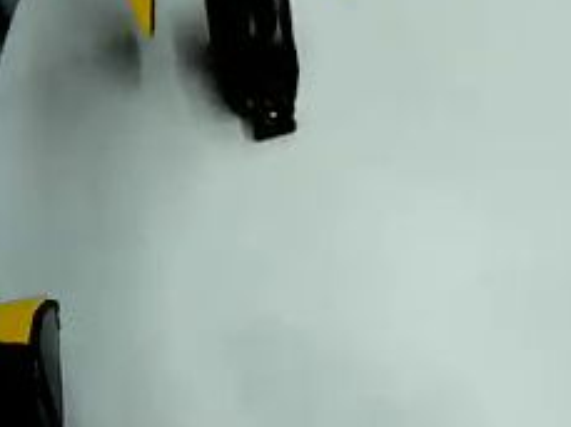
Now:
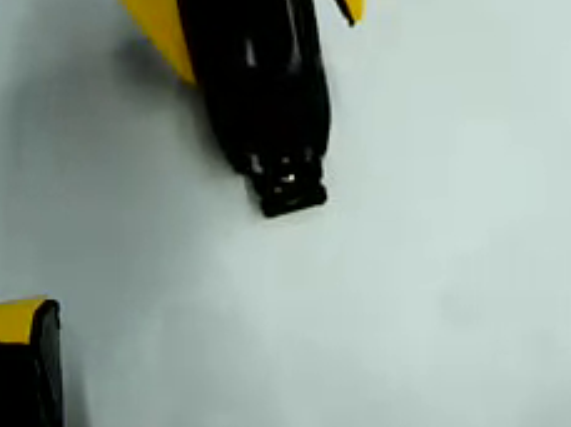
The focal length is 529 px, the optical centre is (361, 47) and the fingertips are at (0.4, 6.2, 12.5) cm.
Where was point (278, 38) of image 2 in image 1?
[269, 18]
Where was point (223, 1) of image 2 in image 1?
out of view
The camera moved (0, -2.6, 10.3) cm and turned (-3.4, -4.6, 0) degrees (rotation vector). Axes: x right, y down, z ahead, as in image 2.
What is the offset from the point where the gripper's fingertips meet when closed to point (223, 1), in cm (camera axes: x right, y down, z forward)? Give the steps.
Same point in image 1: out of view, so can't triangulate
Depth ~ 16.3 cm
Right of the camera ~ -4.4 cm
Down from the camera ~ -1.5 cm
From the fingertips = (right, down, depth) - fingertips = (-4.4, -1.5, 16.3) - (0.4, 6.2, 12.5) = (-4.8, -7.7, 3.8) cm
Between the fingers? no
